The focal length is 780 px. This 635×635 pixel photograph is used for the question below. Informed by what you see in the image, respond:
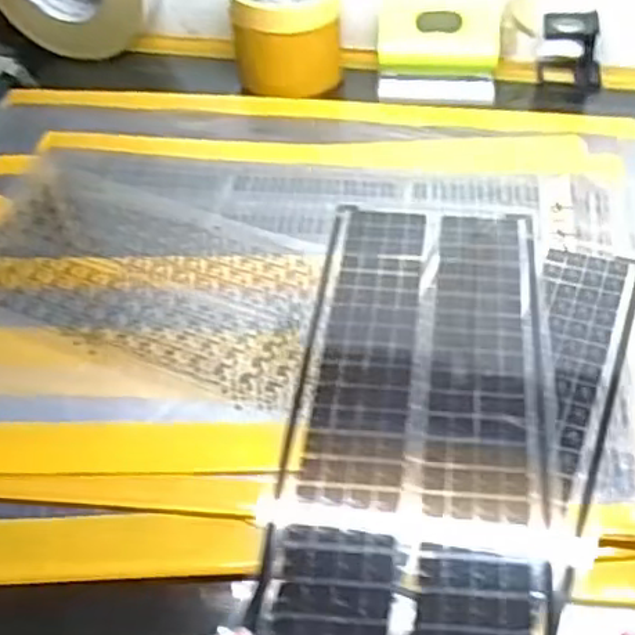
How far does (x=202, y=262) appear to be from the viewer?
53.0 cm

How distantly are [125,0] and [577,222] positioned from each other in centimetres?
43.7

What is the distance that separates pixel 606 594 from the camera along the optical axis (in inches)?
13.55

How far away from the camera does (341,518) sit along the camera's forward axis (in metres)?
0.376

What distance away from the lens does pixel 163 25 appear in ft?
2.528

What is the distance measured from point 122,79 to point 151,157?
0.232 meters

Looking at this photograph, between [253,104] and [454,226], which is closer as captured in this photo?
[454,226]

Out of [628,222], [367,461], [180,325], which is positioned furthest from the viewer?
[628,222]

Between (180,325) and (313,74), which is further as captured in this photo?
(313,74)

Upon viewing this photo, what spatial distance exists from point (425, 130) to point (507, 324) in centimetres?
24.2

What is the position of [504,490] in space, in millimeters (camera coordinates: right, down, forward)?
(93, 86, 378)

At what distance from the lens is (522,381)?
0.432 metres

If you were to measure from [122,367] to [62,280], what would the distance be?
0.096 m

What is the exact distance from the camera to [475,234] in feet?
1.768

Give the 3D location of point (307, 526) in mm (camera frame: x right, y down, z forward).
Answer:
(-5, 101, 374)

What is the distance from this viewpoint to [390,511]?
377 millimetres

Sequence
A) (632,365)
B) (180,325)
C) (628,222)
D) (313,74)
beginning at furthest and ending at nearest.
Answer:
(313,74) > (628,222) > (180,325) > (632,365)

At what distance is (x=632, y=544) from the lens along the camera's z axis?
353 millimetres

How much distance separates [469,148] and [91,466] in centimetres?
38.1

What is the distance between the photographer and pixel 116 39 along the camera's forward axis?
0.755 m

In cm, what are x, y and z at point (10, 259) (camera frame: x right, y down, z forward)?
(-20.1, -3.7, 54.0)

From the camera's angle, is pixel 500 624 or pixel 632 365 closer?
pixel 500 624

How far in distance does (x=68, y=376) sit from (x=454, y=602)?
0.823ft
